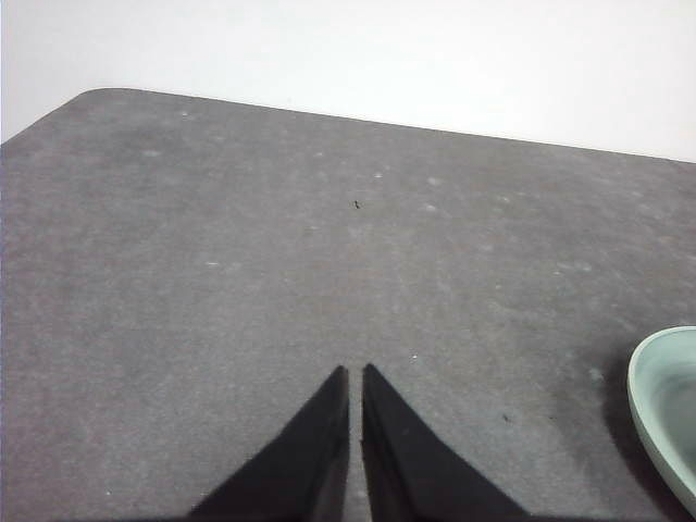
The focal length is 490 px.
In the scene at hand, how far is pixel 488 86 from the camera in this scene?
696 millimetres

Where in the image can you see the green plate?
(663, 405)

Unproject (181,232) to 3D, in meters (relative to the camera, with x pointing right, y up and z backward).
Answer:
(-0.136, 0.023, -0.386)

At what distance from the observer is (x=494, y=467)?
0.249 metres

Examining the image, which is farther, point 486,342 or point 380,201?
point 380,201

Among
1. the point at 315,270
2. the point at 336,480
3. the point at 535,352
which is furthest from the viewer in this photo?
the point at 315,270

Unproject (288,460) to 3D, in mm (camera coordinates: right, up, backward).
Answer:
(-11, -32, -80)

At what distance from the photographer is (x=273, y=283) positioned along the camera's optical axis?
0.348 m

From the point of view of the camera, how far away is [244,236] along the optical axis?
39.4cm

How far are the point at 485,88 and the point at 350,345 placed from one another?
52.3 cm

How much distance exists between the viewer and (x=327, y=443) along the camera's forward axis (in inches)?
3.38

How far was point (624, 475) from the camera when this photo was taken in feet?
0.839

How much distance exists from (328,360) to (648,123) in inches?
27.21

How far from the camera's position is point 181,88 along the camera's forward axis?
670mm

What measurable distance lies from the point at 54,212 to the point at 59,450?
0.225 metres

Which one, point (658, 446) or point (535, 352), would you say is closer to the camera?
point (658, 446)

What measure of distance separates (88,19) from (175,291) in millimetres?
480

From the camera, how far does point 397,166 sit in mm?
572
